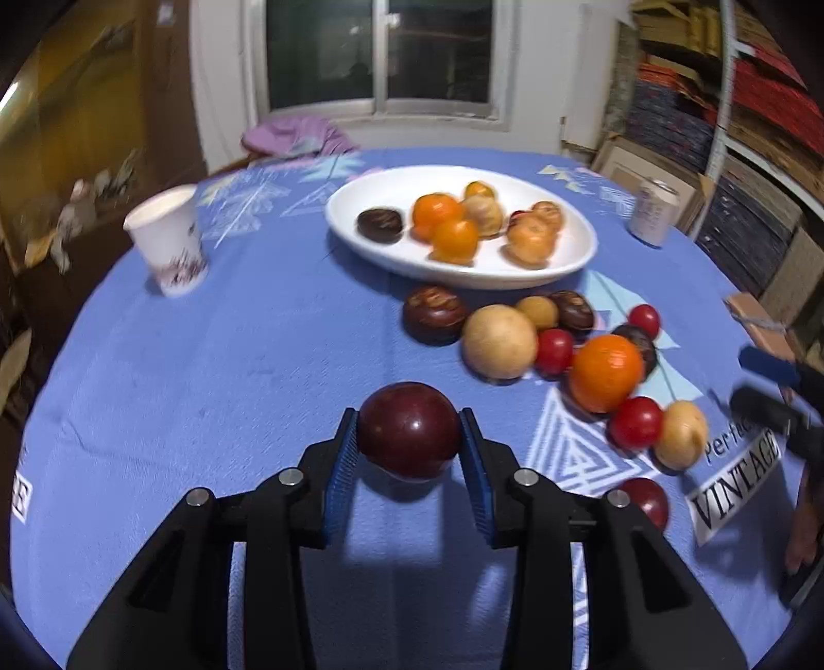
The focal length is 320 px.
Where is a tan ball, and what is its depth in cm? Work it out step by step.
Position in the image: (497, 340)
Opposite edges: (499, 304), (499, 382)
Span in pixels = 382 - 304 = 78 px
Actual span ≈ 4.4 cm
Distance = focal length * actual span / span in pixels = 320 * 4.4 / 78 = 18.1 cm
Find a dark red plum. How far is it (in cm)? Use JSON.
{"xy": [410, 431], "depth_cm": 9.9}
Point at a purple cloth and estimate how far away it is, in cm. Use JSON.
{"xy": [299, 134], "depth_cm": 86.7}
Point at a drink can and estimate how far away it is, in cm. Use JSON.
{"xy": [652, 212], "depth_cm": 30.3}
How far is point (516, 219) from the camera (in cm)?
23.3
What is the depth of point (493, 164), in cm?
49.2
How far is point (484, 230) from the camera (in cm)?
26.7
